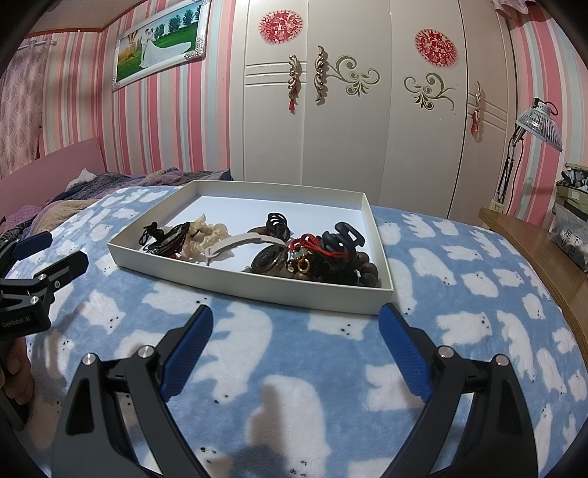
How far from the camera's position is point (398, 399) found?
0.397ft

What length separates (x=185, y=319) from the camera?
0.587 feet

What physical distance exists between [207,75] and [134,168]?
4.325ft

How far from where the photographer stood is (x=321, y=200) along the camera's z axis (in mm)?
393

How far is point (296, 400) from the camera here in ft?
0.41

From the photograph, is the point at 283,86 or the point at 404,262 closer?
the point at 404,262

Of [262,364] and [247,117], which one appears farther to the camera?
[247,117]

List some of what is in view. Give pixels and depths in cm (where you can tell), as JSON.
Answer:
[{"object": "lamp", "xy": [540, 123]}, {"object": "wooden table", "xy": [544, 243]}, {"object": "watch", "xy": [268, 259], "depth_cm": 22.2}, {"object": "scrunchie", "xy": [206, 235], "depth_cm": 26.6}]

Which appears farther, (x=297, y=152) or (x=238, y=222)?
(x=297, y=152)

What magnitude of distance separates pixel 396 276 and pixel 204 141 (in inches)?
75.88

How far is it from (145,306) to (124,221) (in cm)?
23.7

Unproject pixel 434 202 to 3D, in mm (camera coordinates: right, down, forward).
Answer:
(725, -204, 998)

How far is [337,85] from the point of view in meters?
0.84

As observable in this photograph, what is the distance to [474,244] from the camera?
304 millimetres

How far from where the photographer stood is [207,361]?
14.7 cm

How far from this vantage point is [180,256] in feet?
0.83

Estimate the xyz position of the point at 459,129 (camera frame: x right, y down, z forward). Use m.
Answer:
(0.810, -0.550, 0.784)

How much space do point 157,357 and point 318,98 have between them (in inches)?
43.13
